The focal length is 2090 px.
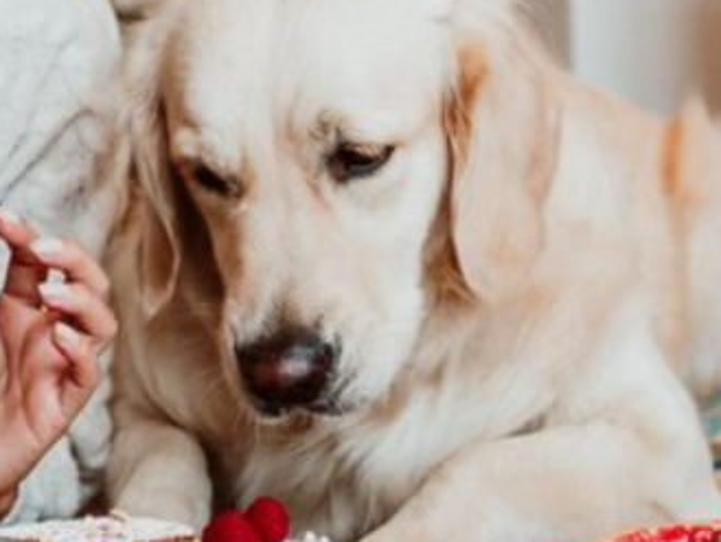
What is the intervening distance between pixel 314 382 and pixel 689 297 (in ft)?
3.46

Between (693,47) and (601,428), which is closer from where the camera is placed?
(601,428)

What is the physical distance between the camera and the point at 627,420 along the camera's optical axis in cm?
176

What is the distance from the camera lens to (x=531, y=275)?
1706 mm

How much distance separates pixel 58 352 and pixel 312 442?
357mm

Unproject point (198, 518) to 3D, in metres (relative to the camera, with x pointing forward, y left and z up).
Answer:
(1.71, 0.13, -0.20)

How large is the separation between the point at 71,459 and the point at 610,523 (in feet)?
1.51

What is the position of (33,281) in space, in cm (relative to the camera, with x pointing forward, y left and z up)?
(143, 22, -1)

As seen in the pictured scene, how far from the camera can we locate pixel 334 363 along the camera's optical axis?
152 cm

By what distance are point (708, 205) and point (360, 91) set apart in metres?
1.06

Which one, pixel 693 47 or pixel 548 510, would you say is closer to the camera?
pixel 548 510

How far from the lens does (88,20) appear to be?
1.86m

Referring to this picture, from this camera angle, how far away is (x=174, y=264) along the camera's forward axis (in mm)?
1727

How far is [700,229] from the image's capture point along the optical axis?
2544 mm

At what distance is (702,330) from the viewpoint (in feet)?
8.38

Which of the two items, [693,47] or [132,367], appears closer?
[132,367]

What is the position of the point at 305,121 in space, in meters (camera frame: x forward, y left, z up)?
(1.57, 0.04, 0.11)

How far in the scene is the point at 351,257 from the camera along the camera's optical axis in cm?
157

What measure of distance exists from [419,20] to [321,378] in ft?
1.03

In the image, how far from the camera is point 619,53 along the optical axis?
14.6 ft

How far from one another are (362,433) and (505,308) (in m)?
0.15
